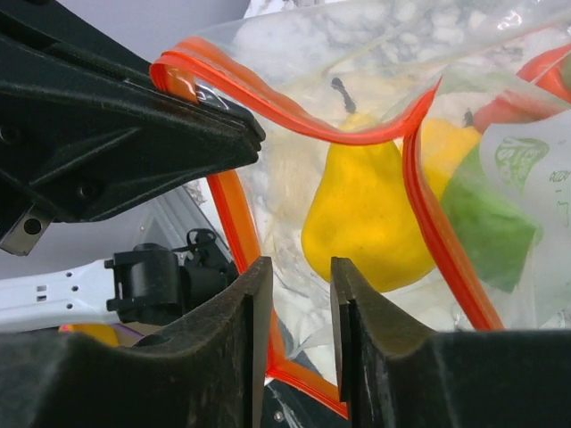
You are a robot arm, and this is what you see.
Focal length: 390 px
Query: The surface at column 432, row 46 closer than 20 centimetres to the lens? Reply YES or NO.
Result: NO
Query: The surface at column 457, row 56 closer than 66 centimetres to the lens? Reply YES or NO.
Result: YES
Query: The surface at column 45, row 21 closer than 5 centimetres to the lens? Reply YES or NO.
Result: NO
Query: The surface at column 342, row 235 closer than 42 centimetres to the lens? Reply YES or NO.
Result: YES
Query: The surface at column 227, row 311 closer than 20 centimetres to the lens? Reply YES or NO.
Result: YES
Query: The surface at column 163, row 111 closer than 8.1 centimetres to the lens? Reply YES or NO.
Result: NO
